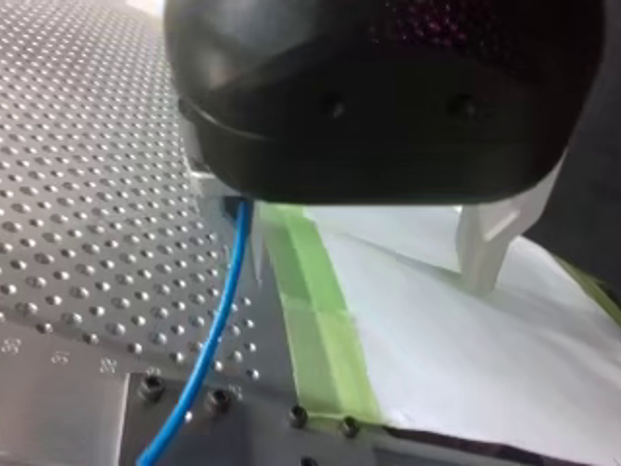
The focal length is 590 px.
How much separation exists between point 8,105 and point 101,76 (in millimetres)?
135

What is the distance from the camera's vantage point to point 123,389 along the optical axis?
255 mm

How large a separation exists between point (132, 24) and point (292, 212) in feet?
1.30

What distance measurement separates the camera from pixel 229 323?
0.33 m

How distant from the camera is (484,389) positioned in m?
0.39

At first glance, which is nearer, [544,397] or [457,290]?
[544,397]

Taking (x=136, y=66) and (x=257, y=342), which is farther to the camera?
(x=136, y=66)

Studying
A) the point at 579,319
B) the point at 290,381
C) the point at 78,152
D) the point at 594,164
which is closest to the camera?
the point at 290,381

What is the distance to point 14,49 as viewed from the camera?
0.51 m

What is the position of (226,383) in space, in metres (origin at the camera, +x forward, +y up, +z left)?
(0.285, -0.073, 0.041)

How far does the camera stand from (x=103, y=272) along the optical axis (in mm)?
314

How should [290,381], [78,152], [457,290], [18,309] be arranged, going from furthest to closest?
[457,290]
[78,152]
[290,381]
[18,309]

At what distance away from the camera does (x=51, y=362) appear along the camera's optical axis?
250 millimetres

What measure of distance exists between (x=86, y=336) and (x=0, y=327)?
0.04 m

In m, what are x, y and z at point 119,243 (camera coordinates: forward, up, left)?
(0.343, -0.006, 0.110)

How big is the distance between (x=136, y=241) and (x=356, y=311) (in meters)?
0.15

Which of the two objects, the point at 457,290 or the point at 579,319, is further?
the point at 579,319

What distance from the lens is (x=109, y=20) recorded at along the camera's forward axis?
27.76 inches

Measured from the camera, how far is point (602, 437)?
1.333ft

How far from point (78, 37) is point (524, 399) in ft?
1.74

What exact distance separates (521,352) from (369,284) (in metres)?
0.14

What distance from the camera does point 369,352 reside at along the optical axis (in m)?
0.36

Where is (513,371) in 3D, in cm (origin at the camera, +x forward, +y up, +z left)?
(42.9, -10.2, -14.9)
